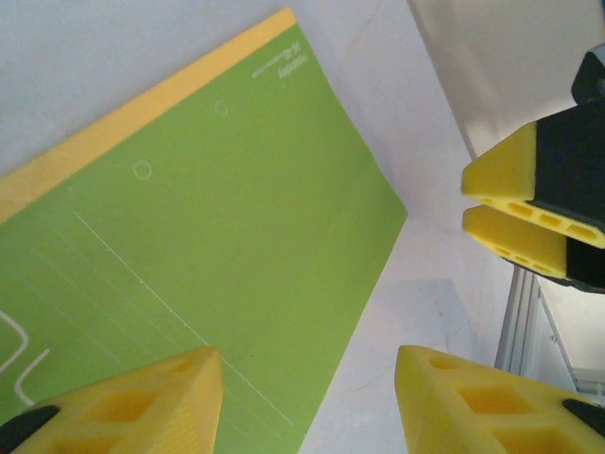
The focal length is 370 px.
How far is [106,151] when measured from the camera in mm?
127

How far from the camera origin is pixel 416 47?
0.330 meters

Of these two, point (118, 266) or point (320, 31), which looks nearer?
point (118, 266)

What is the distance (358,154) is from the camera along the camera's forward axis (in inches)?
9.32

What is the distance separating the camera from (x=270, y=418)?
6.26 inches

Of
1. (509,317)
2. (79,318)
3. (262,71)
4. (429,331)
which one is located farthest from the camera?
(509,317)

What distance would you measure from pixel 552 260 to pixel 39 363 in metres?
0.243

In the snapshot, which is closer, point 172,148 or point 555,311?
point 172,148

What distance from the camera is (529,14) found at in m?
0.341

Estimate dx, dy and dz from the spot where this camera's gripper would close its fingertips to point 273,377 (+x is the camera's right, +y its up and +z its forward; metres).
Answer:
(-0.014, -0.032, 0.070)

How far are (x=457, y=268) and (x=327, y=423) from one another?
0.642ft

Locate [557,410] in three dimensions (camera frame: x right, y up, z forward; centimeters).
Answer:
(4.2, -3.0, 6.0)

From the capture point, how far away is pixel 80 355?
113 mm

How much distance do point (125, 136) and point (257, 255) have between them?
7.2 cm

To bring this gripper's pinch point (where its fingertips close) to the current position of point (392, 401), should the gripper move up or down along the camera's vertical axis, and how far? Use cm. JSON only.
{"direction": "down", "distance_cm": 7.1}

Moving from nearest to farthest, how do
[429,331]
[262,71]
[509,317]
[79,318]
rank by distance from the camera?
[79,318], [262,71], [429,331], [509,317]

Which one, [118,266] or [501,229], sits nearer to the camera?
[118,266]

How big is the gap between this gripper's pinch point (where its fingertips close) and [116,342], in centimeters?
6.8

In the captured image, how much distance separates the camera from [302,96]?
0.206m

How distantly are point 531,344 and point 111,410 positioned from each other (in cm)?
50.3

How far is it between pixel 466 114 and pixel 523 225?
241mm

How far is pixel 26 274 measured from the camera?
4.18 inches

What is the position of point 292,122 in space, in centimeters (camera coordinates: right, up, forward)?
(-0.6, 5.5, 19.7)

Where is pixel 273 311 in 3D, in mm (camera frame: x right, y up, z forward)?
(-13, -39, 169)

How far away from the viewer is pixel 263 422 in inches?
6.14

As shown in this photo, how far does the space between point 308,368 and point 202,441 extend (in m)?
0.104

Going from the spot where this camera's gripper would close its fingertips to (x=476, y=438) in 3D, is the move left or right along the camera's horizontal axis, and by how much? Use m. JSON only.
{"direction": "right", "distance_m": 0.024}
